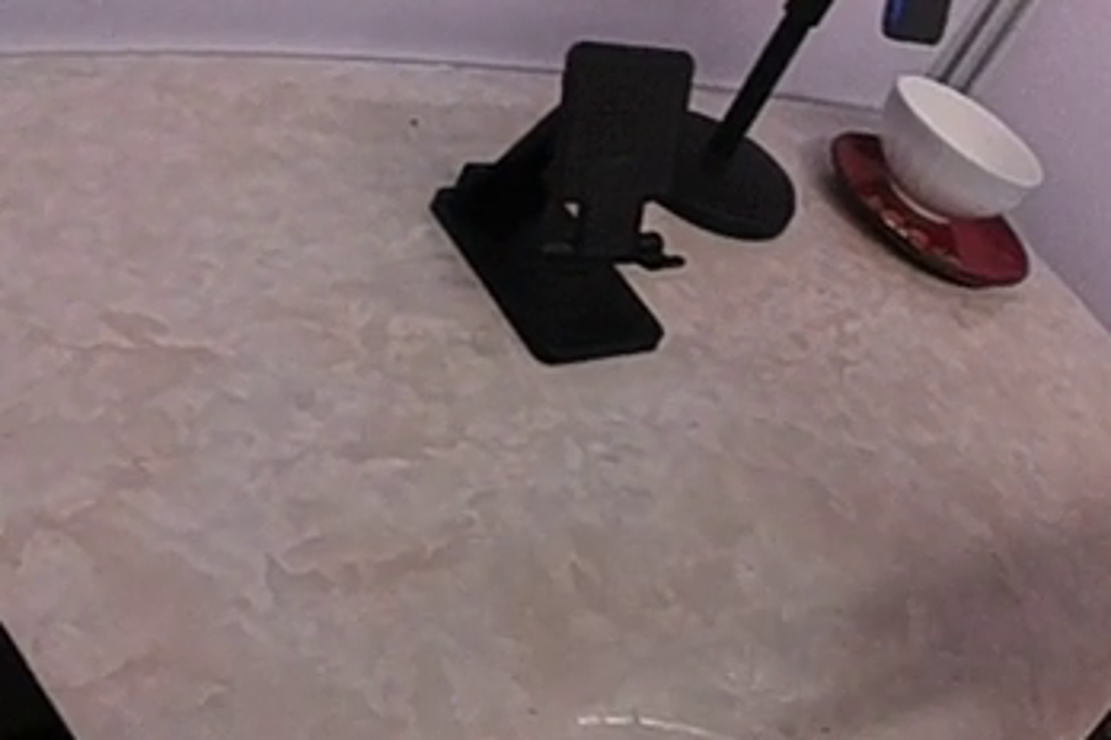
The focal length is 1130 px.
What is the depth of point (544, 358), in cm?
47.2
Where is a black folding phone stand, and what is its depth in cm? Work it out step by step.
Pixel: (547, 221)
Edge pixels: (550, 362), (566, 62)
Size in the image = sqrt((566 - 550)^2 + (362 - 62)^2) = 300 px
Physical size: about 12.5 cm
Distance = focal length * physical size / size in the image = 1130 * 12.5 / 300 = 47.1 cm
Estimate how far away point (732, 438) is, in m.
0.49
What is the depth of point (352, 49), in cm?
60.5
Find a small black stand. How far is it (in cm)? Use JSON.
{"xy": [732, 189], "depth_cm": 62.5}
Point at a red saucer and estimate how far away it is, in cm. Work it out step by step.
Pixel: (978, 253)
Edge pixels: (834, 160), (1021, 282)
Size in the image = sqrt((1021 - 834)^2 + (282 - 160)^2) = 223 px
Physical size: about 14.7 cm
Distance = focal length * physical size / size in the image = 1130 * 14.7 / 223 = 74.5 cm
